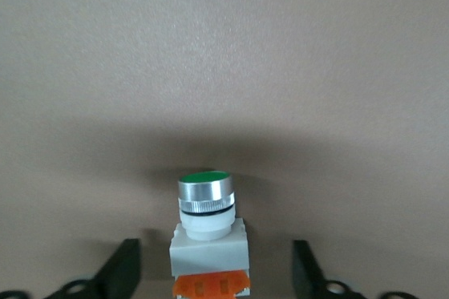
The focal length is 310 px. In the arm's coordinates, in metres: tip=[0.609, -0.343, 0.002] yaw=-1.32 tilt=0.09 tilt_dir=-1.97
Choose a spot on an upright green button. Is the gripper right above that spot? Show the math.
Upright green button: pixel (208, 238)
Spot straight below the gripper: (216, 251)
Gap right in the picture ≈ -0.003 m
Gap up in the picture ≈ 0.015 m
Picture right, in the arm's axes = (cos(yaw), sin(yaw)) = (cos(-1.32), sin(-1.32)) = (0.248, -0.969)
Picture up, in the arm's axes = (-sin(yaw), cos(yaw)) = (0.969, 0.248)
Move = gap right × picture right + gap up × picture up = -0.003 × (0.248, -0.969) + 0.015 × (0.969, 0.248) = (0.014, 0.007) m
Target = tip + move = (0.609, -0.343) + (0.014, 0.007) = (0.623, -0.336) m
Distance to move = √(0.014² + 0.007²) = 0.016 m
Lined up (within 0.02 m)? 0.016 < 0.02, so yes
